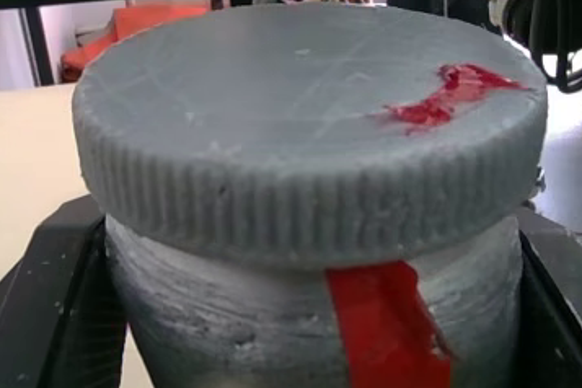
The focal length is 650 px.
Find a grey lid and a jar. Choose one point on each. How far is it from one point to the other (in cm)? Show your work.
Grey lid: pixel (220, 171), depth ≈ 5.6 cm
Jar: pixel (308, 173), depth ≈ 5.5 cm
Offset across the image ≈ 0.7 cm
Depth offset = 5.6 - 5.5 = 0.1 cm
Distance = sqrt(offset across the image^2 + depth offset^2) = sqrt(0.7^2 + 0.1^2) = 0.7 cm
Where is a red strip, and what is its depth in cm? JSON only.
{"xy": [398, 359], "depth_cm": 6.1}
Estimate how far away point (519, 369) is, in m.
0.07
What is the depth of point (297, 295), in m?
0.06
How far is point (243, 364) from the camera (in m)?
0.06
